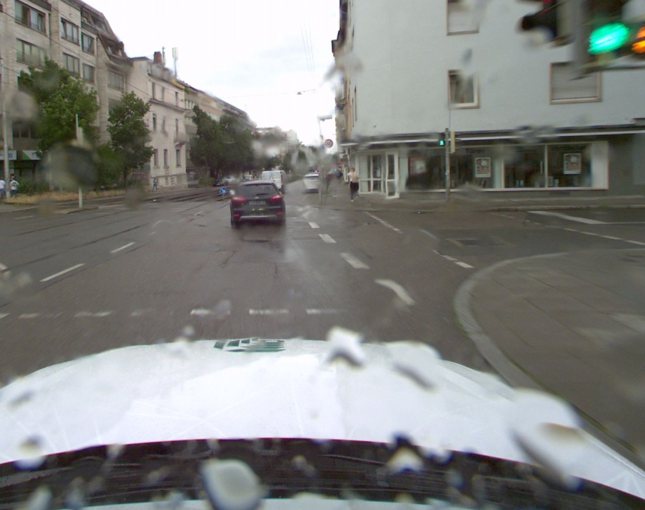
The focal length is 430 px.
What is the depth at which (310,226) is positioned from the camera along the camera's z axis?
13.5 metres

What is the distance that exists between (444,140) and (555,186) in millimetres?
5887

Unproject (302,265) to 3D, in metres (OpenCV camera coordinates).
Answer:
(-0.41, 0.15, 7.82)

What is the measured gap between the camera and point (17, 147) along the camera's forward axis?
30700 millimetres

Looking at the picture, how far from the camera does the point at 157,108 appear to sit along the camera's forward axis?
1910 inches

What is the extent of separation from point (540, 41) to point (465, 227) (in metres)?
9.39

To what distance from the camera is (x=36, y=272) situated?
686cm

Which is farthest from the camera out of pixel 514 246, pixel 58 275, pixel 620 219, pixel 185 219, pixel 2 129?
pixel 2 129

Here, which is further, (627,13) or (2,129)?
(2,129)

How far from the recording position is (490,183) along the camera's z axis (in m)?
23.1

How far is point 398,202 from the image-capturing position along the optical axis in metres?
20.2

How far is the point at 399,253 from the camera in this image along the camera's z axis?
29.4ft

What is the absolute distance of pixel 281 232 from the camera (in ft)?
40.8

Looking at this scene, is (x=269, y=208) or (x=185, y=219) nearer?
(x=269, y=208)

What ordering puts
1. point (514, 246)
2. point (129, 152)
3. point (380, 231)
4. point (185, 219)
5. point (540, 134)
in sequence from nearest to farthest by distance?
point (514, 246) < point (380, 231) < point (185, 219) < point (540, 134) < point (129, 152)

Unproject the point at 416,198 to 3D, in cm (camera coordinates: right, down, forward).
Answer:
(405, -261, 2042)

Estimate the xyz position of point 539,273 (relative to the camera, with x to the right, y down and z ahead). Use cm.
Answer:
(292, 18, 681)

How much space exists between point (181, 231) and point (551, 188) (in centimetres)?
1598

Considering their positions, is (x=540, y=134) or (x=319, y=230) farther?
(x=540, y=134)

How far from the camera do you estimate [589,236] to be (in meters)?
11.2

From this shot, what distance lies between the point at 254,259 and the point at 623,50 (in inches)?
242

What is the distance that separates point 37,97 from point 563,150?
33.4 m

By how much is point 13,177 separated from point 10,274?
2799 centimetres
